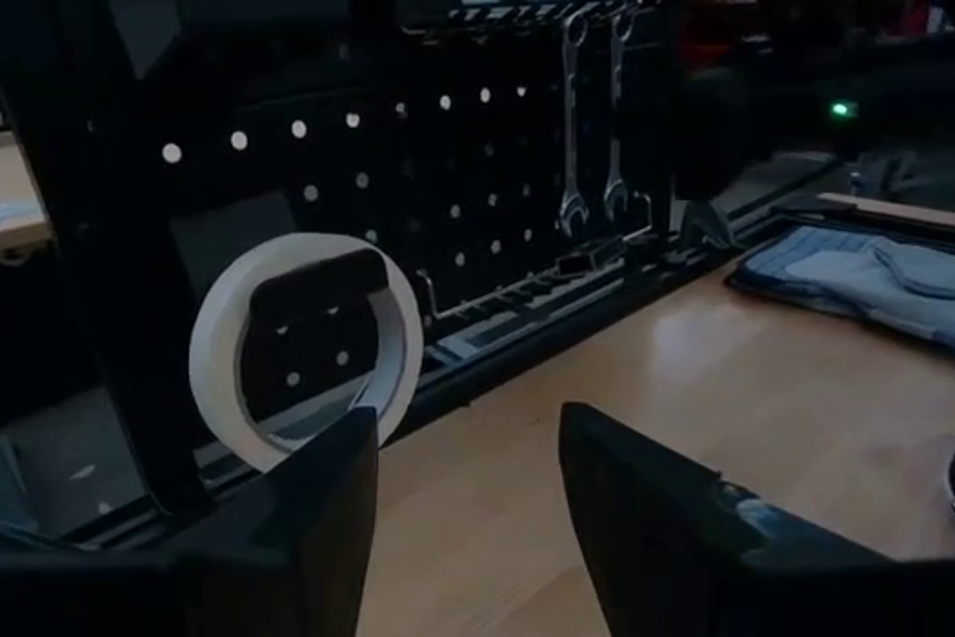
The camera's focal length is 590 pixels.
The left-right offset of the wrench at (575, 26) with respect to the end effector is 9.1 cm right.
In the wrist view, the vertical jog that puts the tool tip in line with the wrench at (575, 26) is 10.8 cm up.
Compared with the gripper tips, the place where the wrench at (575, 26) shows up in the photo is higher.
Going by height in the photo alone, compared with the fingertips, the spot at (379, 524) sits lower.
